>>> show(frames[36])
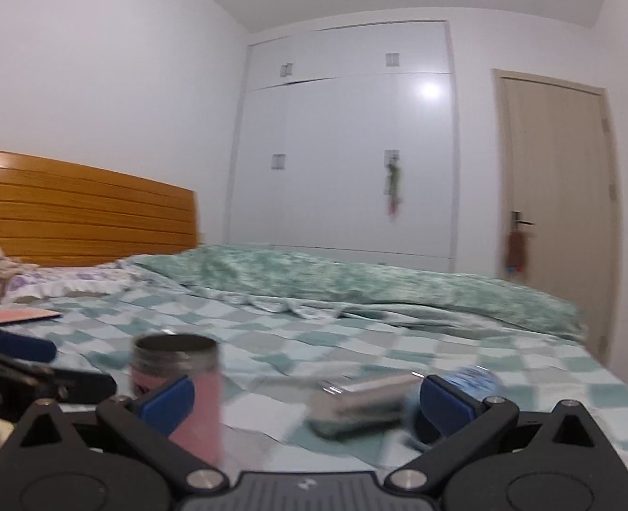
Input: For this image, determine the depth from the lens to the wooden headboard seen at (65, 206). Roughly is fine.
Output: Looks like 1.4 m.
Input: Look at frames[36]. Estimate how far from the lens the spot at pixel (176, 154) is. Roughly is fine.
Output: 2.2 m, roughly.
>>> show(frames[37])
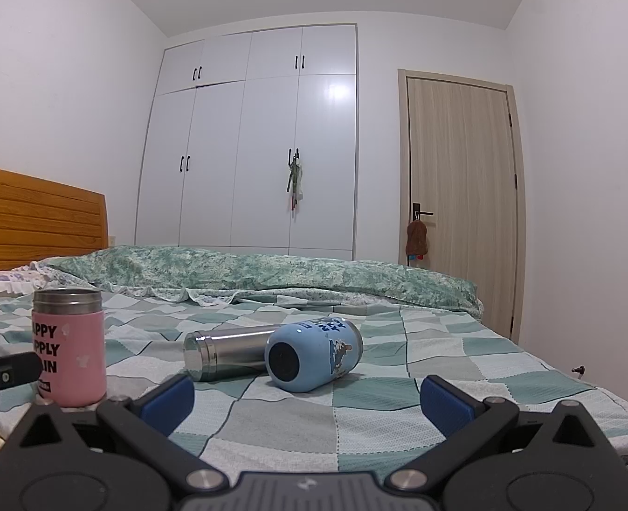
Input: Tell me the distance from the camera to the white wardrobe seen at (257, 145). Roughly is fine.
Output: Depth: 2.5 m.
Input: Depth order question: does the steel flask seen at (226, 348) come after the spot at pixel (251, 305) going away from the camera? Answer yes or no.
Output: No
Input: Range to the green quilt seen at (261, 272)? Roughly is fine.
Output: Somewhere near 1.2 m.
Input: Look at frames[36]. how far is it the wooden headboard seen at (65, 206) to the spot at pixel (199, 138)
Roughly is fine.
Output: Approximately 1.3 m.
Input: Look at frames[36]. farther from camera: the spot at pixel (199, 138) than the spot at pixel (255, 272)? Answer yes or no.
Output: Yes
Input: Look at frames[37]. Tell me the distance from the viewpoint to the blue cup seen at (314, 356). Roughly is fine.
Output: 0.4 m from the camera.
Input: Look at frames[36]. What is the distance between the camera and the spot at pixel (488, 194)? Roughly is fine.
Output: The spot at pixel (488, 194) sits about 2.0 m away.
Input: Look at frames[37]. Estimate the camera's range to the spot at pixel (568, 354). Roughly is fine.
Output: It's about 1.5 m away.
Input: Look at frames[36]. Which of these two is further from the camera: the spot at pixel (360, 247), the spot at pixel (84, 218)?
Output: Probably the spot at pixel (360, 247).
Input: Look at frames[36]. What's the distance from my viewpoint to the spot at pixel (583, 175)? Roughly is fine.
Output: Around 1.8 m.
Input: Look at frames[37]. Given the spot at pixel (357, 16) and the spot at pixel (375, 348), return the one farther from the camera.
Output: That would be the spot at pixel (357, 16).
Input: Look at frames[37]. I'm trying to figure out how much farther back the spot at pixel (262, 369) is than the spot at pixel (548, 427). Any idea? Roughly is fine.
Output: It's 0.4 m farther away.
